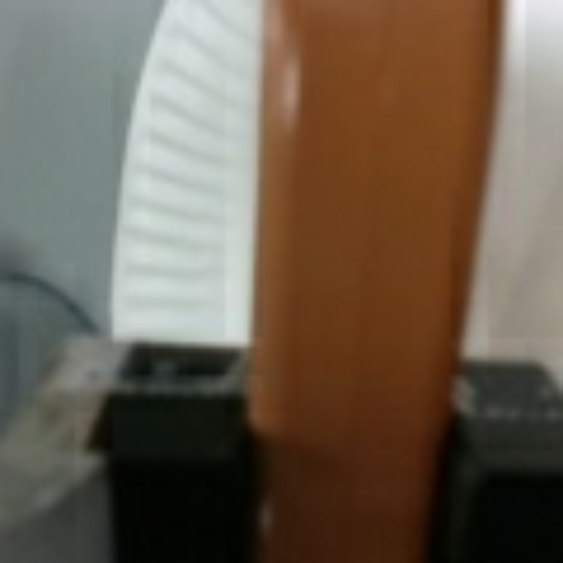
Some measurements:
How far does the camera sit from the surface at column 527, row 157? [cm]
12.0
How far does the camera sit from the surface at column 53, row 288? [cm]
26.8
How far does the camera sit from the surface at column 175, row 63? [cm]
17.7
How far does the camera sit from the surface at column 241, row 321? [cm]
18.5
